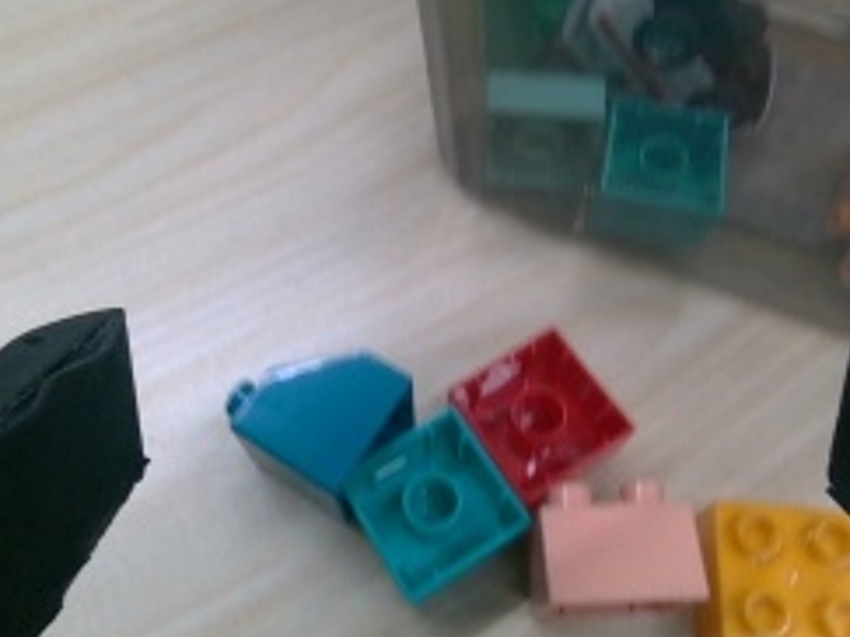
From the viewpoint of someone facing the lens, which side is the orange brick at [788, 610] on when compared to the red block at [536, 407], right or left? Left.
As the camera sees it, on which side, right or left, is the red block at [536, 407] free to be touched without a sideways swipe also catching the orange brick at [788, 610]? Left.
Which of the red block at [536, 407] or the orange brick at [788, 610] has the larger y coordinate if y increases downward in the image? The orange brick.
